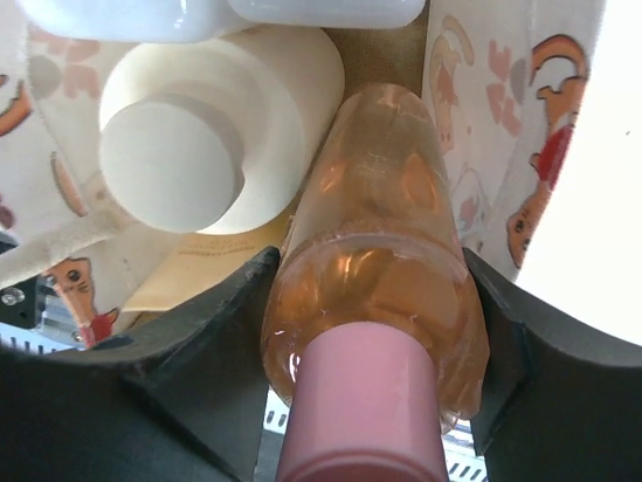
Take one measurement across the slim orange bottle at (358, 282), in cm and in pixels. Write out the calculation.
Real span ≈ 4.8 cm
Opposite edges: (273, 283), (472, 281)
Apparent span = √((472 − 273)² + (283 − 281)²) = 199 px
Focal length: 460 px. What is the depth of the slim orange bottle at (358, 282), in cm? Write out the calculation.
Depth = focal length × real span ÷ apparent span = 460 × 4.8 ÷ 199 = 11.1 cm
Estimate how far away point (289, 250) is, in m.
0.122
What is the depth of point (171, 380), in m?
0.065
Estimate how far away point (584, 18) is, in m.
0.116
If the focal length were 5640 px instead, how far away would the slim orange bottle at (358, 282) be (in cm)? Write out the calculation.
Depth = focal length × real span ÷ apparent span = 5640 × 4.8 ÷ 199 = 136.0 cm
